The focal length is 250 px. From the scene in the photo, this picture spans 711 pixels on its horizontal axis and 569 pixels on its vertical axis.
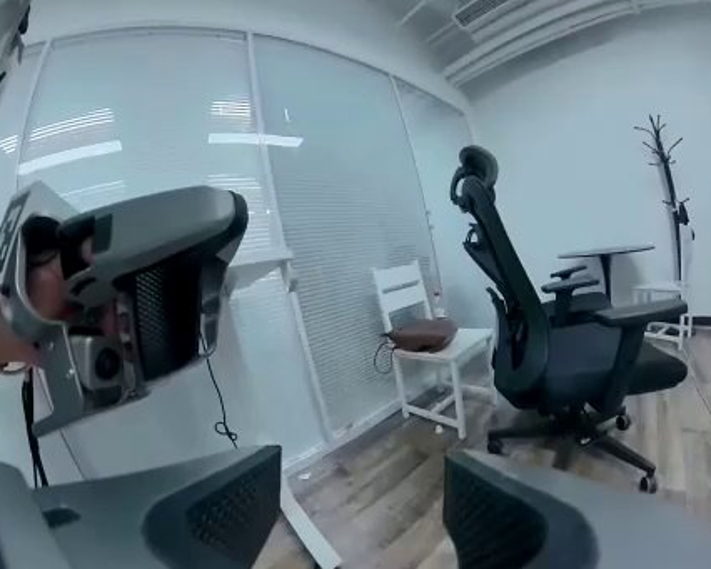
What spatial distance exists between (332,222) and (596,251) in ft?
6.48

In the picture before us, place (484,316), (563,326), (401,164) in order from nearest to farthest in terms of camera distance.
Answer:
(563,326)
(401,164)
(484,316)

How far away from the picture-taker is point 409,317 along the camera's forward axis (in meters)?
1.46

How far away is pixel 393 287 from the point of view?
135.1 cm

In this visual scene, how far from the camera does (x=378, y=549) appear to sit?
49.5 centimetres

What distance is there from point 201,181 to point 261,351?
0.77 m

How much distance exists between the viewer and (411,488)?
2.414 ft

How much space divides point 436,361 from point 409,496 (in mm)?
550

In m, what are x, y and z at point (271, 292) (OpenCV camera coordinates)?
(-0.366, 0.031, 1.074)

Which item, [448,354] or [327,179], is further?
[327,179]

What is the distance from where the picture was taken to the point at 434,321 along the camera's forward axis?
1.24 meters

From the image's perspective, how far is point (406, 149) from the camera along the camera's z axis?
171.9 centimetres

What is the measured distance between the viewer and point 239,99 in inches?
42.77

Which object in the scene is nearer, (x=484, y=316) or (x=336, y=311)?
(x=336, y=311)

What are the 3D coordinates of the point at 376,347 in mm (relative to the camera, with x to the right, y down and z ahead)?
(115, 348, 1354)

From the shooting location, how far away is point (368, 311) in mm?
1351

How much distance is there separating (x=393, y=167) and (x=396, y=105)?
1.977 ft

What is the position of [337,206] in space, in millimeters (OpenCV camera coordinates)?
(-93, -415, 1326)

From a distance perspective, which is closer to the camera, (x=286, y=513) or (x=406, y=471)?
(x=286, y=513)

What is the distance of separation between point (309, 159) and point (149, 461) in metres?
1.53

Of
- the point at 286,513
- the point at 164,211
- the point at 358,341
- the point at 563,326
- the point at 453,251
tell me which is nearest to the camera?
the point at 164,211

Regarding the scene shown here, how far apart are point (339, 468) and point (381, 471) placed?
7.69 inches

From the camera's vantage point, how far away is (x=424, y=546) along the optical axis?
476 mm
